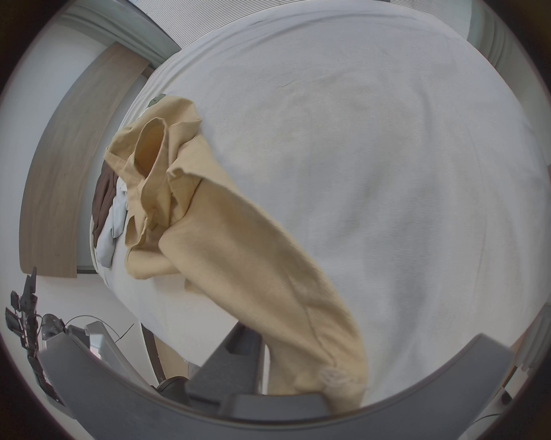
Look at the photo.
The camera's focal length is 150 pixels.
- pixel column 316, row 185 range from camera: 14.2 centimetres
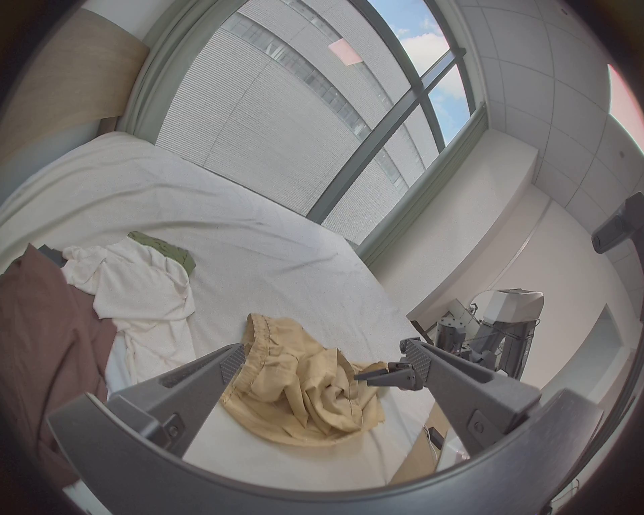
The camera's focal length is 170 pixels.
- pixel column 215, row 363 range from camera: 6.2 centimetres
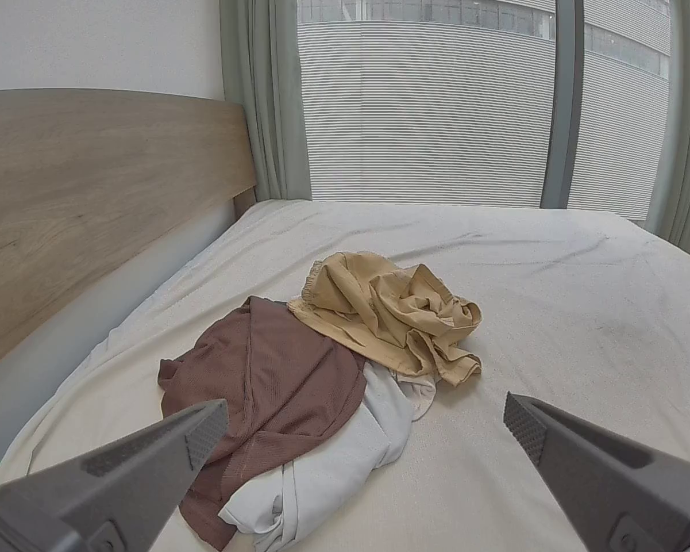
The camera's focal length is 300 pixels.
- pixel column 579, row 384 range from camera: 38.9 centimetres
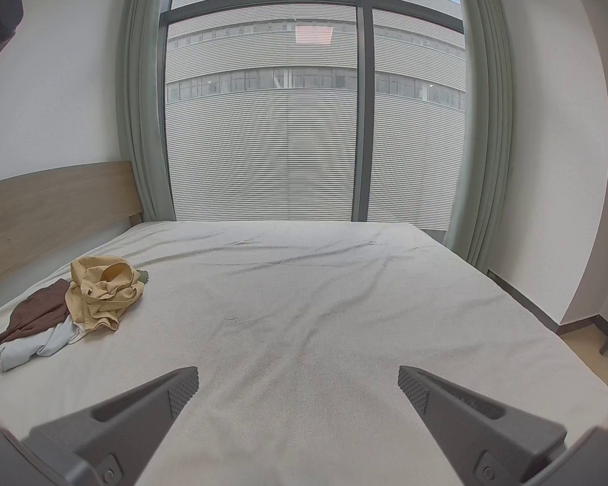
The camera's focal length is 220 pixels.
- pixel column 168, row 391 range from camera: 5.9 centimetres
